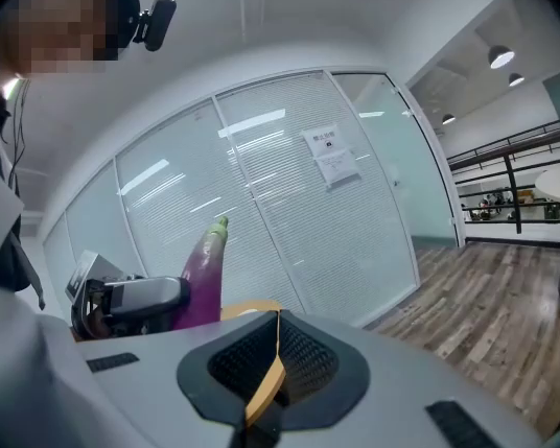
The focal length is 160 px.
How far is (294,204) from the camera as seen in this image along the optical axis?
115.4 centimetres

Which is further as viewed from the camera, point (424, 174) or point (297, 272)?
point (424, 174)

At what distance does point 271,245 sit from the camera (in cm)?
114.4

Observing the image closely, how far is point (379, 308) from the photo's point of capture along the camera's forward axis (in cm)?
116.8

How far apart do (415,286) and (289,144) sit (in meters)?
1.72

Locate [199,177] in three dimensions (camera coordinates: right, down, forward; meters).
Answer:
(-0.618, -0.366, 1.126)

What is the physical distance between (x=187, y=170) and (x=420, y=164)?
2.20 meters

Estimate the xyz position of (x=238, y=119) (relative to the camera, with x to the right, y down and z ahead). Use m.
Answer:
(-0.333, -0.850, 1.153)

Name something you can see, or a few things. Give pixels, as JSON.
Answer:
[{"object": "eggplant", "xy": [204, 273]}]

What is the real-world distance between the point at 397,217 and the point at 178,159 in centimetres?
189.1

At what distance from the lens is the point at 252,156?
114.9cm

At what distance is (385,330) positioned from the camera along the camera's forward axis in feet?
3.24

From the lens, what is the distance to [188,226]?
1108 mm

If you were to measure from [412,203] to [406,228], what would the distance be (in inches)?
13.35

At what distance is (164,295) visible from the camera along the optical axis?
105mm

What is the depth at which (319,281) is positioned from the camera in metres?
1.15

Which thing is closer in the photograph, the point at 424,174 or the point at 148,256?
the point at 148,256
